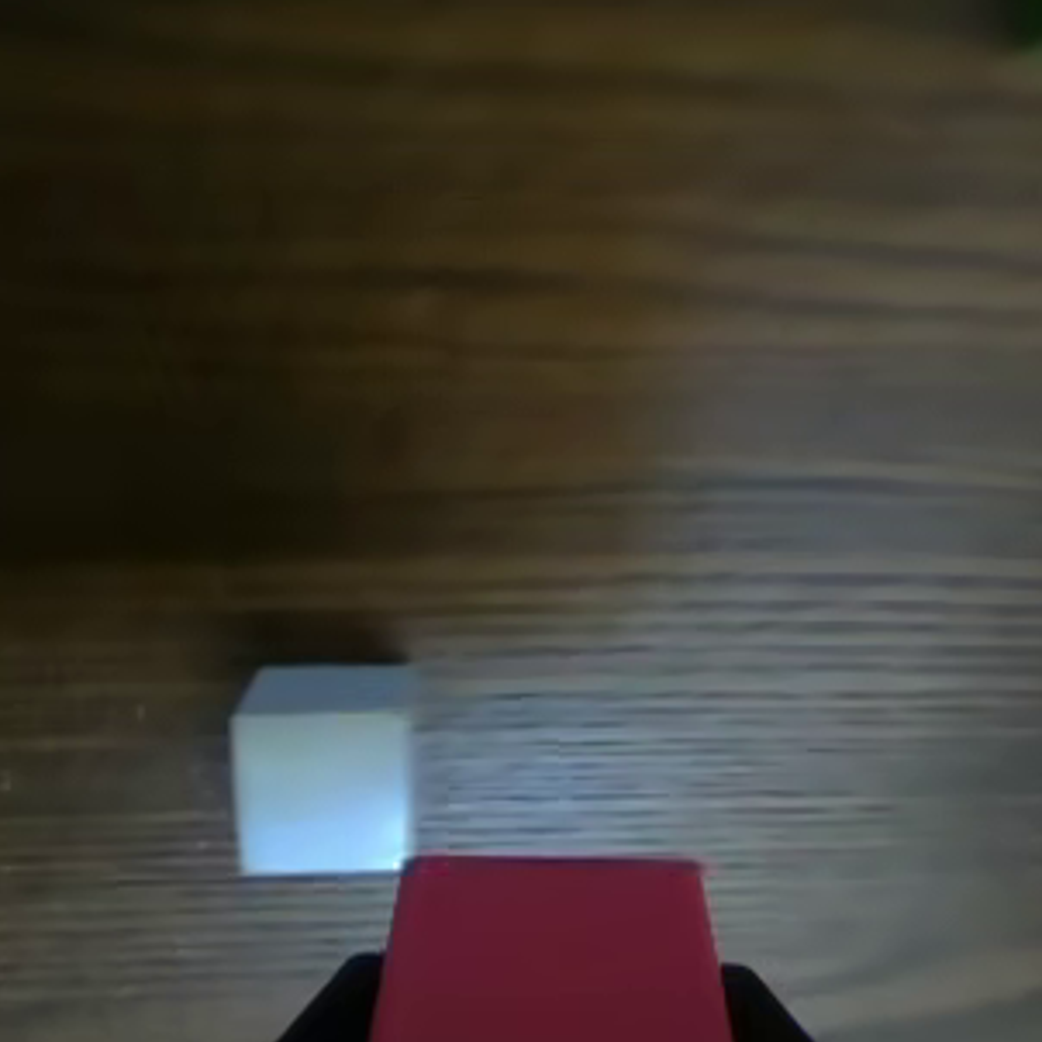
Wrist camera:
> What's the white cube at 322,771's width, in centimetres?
2.6
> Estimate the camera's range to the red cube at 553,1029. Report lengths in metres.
0.078
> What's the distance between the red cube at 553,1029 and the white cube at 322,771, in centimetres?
8.7
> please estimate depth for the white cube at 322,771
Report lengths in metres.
0.160
